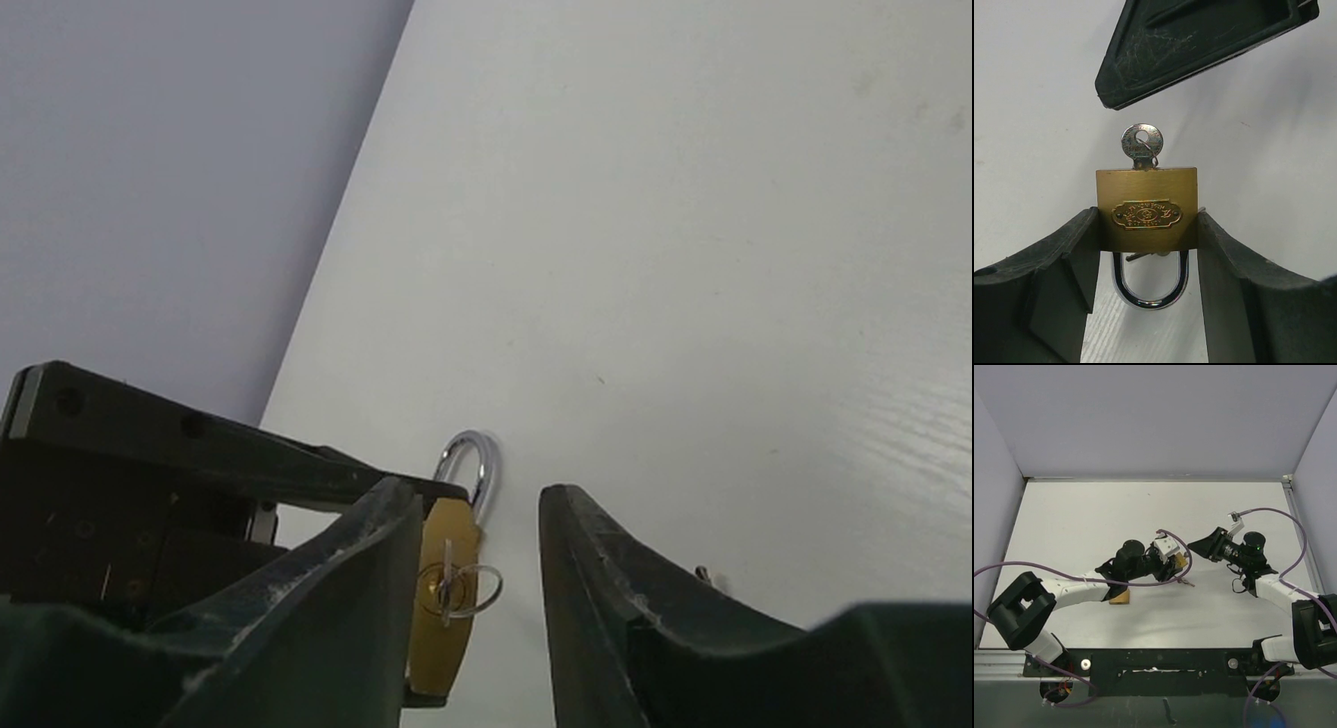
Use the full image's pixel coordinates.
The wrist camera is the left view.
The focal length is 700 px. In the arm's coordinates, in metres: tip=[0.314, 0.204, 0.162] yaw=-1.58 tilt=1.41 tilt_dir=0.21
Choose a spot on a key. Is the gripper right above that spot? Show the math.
Key: pixel (461, 590)
Spot straight below the gripper: (846, 580)
Gap right in the picture ≈ -0.030 m
Gap up in the picture ≈ -0.014 m
Picture right, in the arm's axes = (cos(yaw), sin(yaw)) = (cos(-1.58), sin(-1.58)) = (-0.009, -1.000)
Picture up, in the arm's axes = (-sin(yaw), cos(yaw)) = (1.000, -0.009)
Move = gap right × picture right + gap up × picture up = -0.030 × (-0.009, -1.000) + (-0.014) × (1.000, -0.009) = (-0.014, 0.030) m
Goal = tip + move = (0.314, 0.204) + (-0.014, 0.030) = (0.300, 0.234) m
Distance to move = √((-0.014)² + 0.030²) = 0.033 m
Lined up (within 0.02 m)? 0.033 ≥ 0.02, so no
